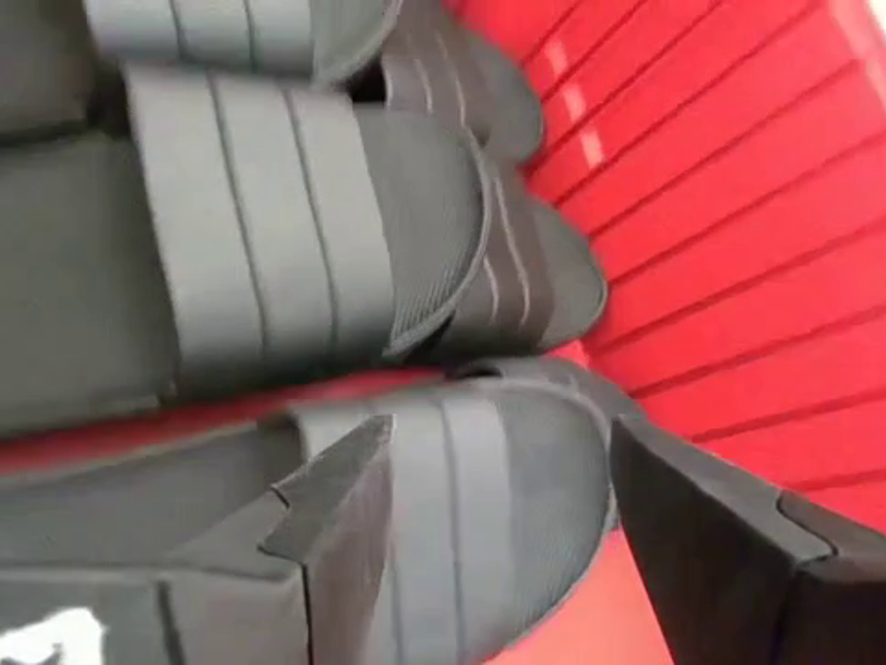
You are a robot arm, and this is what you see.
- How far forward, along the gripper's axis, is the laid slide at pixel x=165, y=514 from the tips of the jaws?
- 5.1 centimeters.
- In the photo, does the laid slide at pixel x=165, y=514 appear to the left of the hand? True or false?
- True.
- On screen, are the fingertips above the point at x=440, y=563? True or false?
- True.
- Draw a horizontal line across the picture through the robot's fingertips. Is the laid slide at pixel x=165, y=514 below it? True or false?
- True.
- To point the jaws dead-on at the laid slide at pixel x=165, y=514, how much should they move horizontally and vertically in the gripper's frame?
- Left by 9.4 centimeters / down by 5.6 centimeters.
